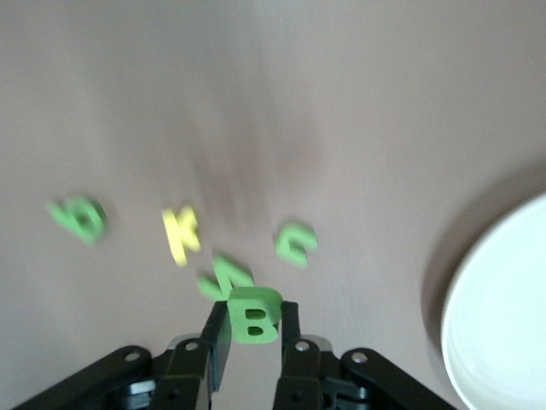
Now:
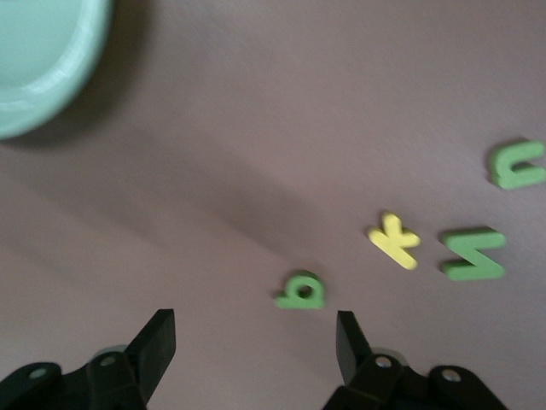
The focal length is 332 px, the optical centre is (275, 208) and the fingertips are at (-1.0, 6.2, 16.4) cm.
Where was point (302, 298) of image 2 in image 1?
[77, 222]
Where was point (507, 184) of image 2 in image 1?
[279, 251]
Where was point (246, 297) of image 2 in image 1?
[27, 185]
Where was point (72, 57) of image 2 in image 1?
out of view
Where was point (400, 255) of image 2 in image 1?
[177, 248]
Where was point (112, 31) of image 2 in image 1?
out of view
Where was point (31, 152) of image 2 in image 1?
out of view
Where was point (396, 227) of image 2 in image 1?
[189, 223]
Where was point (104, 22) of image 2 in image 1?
out of view
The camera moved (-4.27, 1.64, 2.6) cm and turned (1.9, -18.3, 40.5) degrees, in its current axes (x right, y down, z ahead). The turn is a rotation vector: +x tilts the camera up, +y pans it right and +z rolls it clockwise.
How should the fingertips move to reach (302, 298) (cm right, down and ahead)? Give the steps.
Match in image 1: (77, 222)
Lens distortion: small
Corrected for the turn = (77, 222) rotated by (-1.9, 18.3, -40.5) degrees = (245, 309)
Disparity in x = 245 − 302 = -57 px
Pixels from centre = 245 − 275 = -30 px
Depth = (focal length × move right − pixels from centre × move ahead) ÷ disparity = (332 × (-4.27) − (-30) × 2.6) ÷ (-57) = (-1417.64 − (-78)) ÷ (-57) = -1339.64 ÷ (-57) = 23.5 cm
Right of the camera = (x − centre x) × depth ÷ focal length = (302 − 275) × 23.5 ÷ 332 = 1.9 cm
Down from the camera = (y − centre y) × depth ÷ focal length = (298 − 208) × 23.5 ÷ 332 = 6.4 cm
From the fingertips = (right, down, depth) − fingertips = (1.9, 6.4, 23.5) − (-1.0, 6.2, 16.4) = (2.9, 0.2, 7.1) cm
Is that point where the fingertips would close? no
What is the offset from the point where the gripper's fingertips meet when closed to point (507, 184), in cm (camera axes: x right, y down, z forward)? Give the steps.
Match in image 1: (279, 251)
Lens distortion: small
Corrected for the turn = (279, 251) rotated by (-1.9, 18.3, -40.5) degrees = (414, 213)
Disparity in x = 414 − 507 = -93 px
Pixels from centre = 414 − 275 = 139 px
Depth = (focal length × move right − pixels from centre × move ahead) ÷ disparity = (332 × (-4.27) − 139 × 2.6) ÷ (-93) = (-1417.64 − 361.4) ÷ (-93) = -1779.04 ÷ (-93) = 19.1 cm
Right of the camera ≈ 13.5 cm
Down from the camera ≈ -1.4 cm
From the fingertips = (right, down, depth) − fingertips = (13.5, -1.4, 19.1) − (-1.0, 6.2, 16.4) = (14.5, -7.6, 2.7) cm
Is that point where the fingertips would close? no
